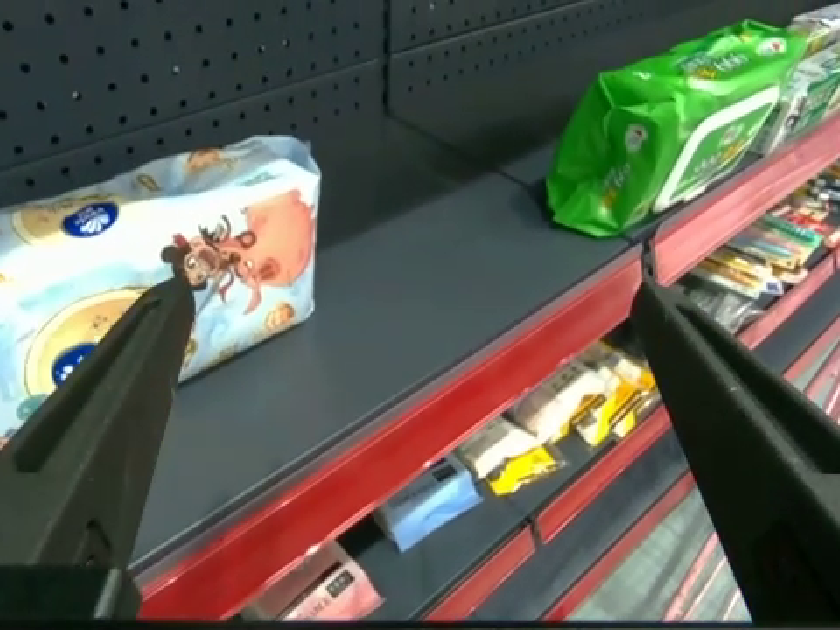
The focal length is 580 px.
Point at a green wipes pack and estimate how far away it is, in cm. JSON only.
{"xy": [672, 112], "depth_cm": 35.0}
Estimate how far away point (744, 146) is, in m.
0.439
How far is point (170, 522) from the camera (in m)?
0.270
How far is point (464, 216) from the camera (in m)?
0.447
